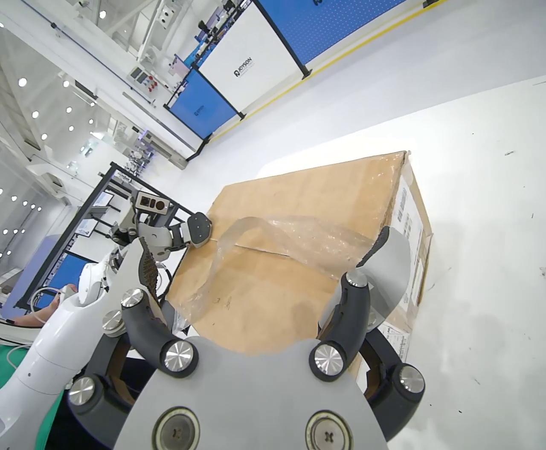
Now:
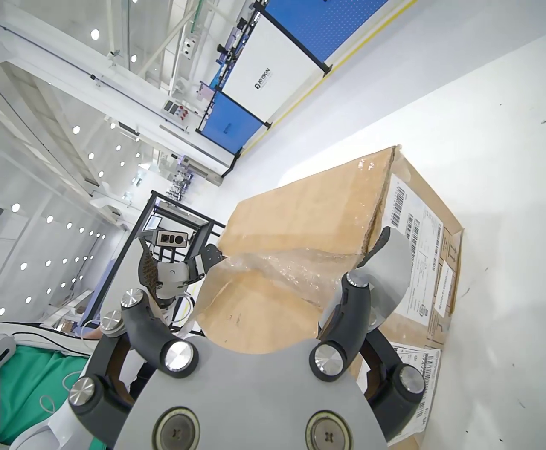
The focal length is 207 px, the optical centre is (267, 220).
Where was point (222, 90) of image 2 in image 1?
[199, 69]
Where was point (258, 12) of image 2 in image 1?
[248, 0]
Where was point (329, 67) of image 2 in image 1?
[309, 71]
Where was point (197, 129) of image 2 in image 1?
[165, 105]
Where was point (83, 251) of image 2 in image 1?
[13, 223]
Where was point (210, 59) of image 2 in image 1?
[188, 33]
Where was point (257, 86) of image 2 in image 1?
[236, 73]
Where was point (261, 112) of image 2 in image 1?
[236, 101]
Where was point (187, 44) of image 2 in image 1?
[166, 12]
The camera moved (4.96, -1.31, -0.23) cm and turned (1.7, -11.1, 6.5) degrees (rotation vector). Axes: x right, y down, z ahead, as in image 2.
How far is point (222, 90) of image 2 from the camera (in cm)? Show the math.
Same point in image 1: (199, 69)
Lens distortion: too large to triangulate
Depth ~ 348.4 cm
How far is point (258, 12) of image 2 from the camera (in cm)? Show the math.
Same point in image 1: (248, 0)
Lens distortion: too large to triangulate
Depth ~ 234.6 cm
